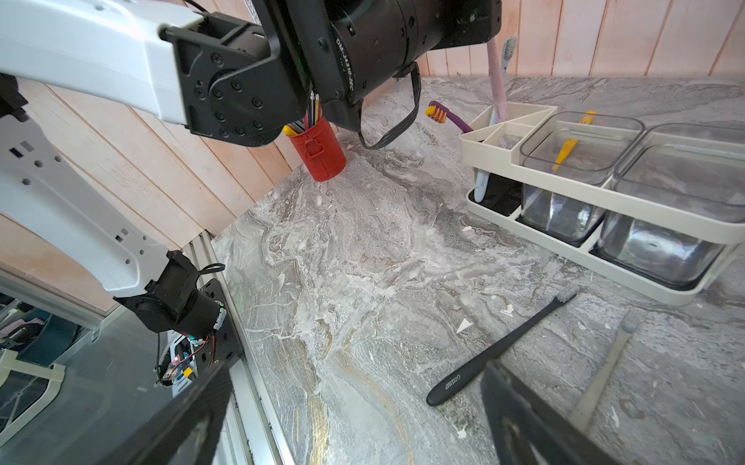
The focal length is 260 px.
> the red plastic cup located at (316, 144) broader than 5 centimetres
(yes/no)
yes
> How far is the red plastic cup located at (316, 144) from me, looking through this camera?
around 55.2 centimetres
